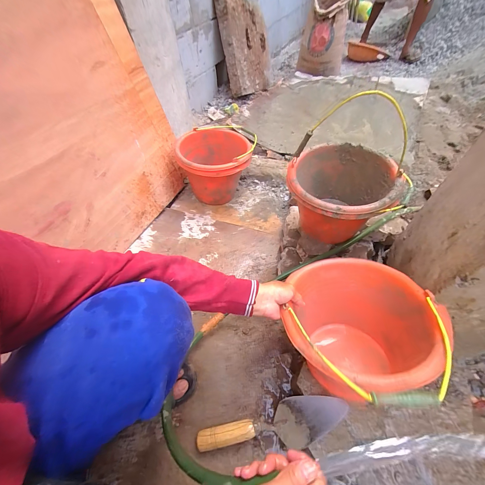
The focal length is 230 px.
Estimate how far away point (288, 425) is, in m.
0.451
